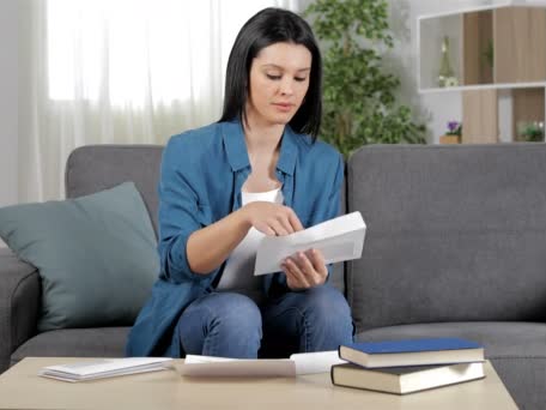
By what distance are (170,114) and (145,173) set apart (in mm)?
3224

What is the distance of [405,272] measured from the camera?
291cm

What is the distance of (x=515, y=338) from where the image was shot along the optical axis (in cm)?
257

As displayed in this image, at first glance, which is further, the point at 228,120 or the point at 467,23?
the point at 467,23

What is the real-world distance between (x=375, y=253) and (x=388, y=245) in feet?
0.14

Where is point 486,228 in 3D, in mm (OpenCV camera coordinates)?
(559, 61, 2953)

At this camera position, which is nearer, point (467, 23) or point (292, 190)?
point (292, 190)

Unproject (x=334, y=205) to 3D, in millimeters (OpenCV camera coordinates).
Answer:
(134, 1, 2453)

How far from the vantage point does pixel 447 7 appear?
6.23 m

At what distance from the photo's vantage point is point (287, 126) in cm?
249

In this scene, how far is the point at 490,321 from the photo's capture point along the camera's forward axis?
2.88m

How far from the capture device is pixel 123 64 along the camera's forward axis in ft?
20.3

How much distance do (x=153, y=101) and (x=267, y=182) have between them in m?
3.94

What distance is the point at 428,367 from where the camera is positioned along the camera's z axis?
176cm

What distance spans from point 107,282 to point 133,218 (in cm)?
23

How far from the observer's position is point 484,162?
3.00 metres

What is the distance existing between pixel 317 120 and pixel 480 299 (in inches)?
29.2

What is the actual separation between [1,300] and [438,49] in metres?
3.77

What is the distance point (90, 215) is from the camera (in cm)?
292

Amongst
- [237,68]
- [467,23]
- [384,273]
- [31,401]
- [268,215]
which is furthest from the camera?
[467,23]

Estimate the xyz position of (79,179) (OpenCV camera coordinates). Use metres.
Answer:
(-0.53, -0.07, 3.09)

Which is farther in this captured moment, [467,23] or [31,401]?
[467,23]

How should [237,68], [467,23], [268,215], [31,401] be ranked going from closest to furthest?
[31,401] < [268,215] < [237,68] < [467,23]
